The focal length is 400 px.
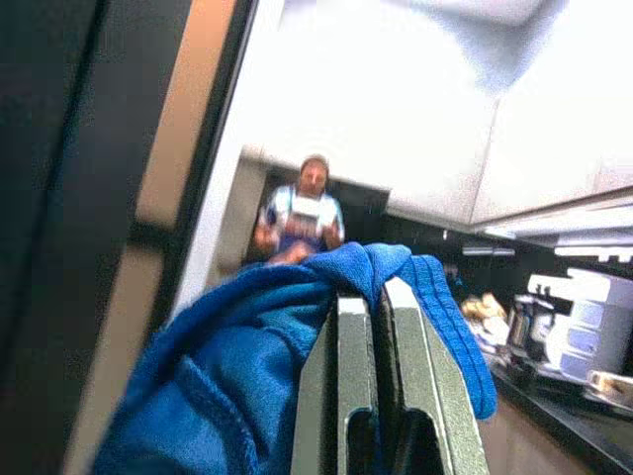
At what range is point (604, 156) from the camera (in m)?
1.077

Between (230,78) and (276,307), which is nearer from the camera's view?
(276,307)

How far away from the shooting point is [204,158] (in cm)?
104.2

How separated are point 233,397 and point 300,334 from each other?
2.0cm

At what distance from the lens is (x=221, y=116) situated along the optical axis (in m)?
1.033

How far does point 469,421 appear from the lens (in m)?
0.067

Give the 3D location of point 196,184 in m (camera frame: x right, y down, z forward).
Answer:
(-0.313, -0.140, 1.031)

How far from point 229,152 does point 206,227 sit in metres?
0.219

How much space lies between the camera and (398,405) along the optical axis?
69 millimetres

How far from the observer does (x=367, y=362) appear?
0.074 metres

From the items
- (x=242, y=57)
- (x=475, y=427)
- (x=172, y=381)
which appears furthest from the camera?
(x=242, y=57)

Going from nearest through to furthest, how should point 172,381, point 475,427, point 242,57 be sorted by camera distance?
point 475,427 → point 172,381 → point 242,57

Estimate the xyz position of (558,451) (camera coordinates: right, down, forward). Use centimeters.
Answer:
(51.2, 45.3, 85.8)

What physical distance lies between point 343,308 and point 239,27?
1.095 metres

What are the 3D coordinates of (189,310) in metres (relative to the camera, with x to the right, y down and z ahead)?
(-0.036, 0.020, 0.113)

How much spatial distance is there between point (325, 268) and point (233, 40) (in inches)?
41.97

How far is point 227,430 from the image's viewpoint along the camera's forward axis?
0.261ft

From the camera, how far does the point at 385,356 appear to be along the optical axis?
0.082m

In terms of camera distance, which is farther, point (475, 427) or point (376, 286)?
point (376, 286)

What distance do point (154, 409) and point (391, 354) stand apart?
0.054 meters

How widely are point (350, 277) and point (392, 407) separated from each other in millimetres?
36

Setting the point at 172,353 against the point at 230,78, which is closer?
the point at 172,353

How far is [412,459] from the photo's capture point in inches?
2.63
